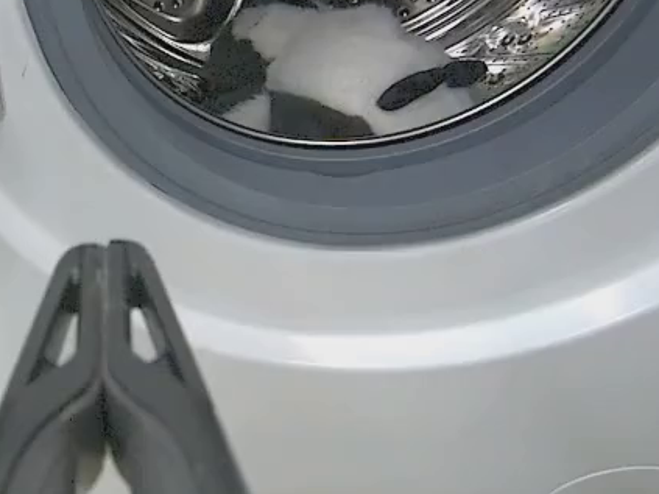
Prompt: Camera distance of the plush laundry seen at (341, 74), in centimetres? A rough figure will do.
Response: About 59 centimetres.

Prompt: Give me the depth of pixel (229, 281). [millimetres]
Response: It's roughly 476 millimetres from the lens.

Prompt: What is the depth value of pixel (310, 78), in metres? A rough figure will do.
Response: It's about 0.60 metres away.

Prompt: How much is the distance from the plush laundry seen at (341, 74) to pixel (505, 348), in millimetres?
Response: Just about 227 millimetres.

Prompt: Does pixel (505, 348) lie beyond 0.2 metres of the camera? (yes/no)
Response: yes

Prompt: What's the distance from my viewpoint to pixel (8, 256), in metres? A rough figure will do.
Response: I'd estimate 0.43 metres.

